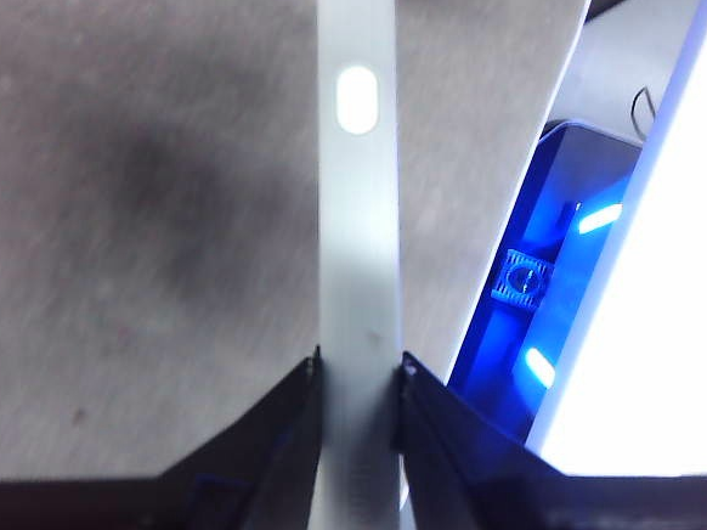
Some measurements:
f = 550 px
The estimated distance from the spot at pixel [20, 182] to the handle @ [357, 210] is 21 cm.
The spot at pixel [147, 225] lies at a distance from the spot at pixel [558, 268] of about 72 cm.
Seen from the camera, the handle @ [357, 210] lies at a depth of 12 cm.
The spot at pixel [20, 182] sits 26 cm from the camera.
